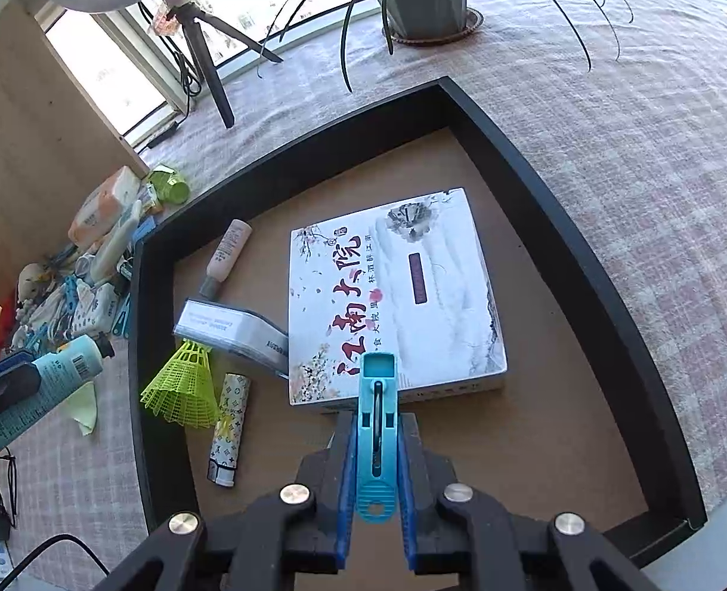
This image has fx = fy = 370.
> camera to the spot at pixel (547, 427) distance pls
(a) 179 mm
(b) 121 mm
(a) 179 mm
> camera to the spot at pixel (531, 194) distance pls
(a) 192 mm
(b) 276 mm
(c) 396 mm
(a) 192 mm
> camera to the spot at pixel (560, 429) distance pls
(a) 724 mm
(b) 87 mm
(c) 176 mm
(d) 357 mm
(c) 176 mm
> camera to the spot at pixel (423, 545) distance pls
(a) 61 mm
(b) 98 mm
(a) 61 mm
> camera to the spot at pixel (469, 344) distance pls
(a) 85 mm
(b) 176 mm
(b) 176 mm
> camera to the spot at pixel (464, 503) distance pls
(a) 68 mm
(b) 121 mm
(a) 68 mm
